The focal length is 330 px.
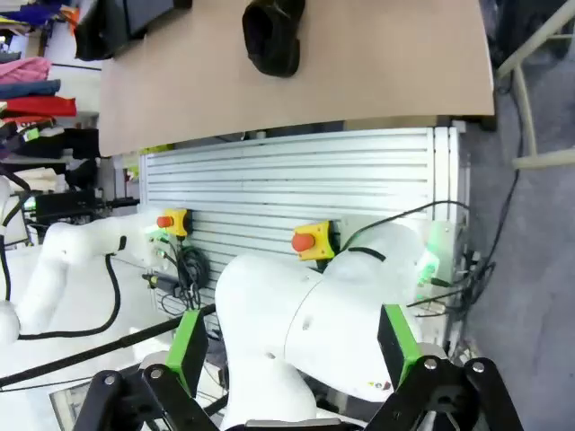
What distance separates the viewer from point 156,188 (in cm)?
80.2

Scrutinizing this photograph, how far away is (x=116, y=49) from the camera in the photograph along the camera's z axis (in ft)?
2.45

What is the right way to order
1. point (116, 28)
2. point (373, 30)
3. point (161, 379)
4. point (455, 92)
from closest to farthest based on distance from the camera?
point (161, 379)
point (455, 92)
point (373, 30)
point (116, 28)

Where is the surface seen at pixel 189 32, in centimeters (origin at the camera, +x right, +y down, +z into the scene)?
(-23.8, -45.3, 67.2)

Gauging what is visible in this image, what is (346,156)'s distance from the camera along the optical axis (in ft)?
1.75

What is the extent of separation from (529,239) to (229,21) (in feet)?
4.24

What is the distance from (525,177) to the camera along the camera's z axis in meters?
1.04

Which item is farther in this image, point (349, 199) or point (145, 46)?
point (145, 46)

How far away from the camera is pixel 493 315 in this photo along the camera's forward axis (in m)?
1.15

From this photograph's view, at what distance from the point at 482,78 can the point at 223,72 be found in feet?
1.64

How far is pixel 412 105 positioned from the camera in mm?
456

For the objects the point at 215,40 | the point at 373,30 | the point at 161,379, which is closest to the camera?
the point at 161,379

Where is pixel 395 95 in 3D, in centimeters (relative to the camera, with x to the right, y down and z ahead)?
(16.9, -19.6, 46.7)

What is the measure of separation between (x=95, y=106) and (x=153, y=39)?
38.3cm

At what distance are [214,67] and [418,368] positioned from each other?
69.9 cm

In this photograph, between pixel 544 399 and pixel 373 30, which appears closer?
pixel 373 30

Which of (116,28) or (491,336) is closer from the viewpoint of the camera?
(116,28)

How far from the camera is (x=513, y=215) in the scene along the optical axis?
3.565 ft

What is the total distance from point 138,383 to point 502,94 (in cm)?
142.2

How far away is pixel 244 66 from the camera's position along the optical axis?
23.69 inches

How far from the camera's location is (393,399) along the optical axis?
0.08 m

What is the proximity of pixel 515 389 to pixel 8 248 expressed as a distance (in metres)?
2.18

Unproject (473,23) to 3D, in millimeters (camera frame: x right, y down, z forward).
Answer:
(287, -306, 382)
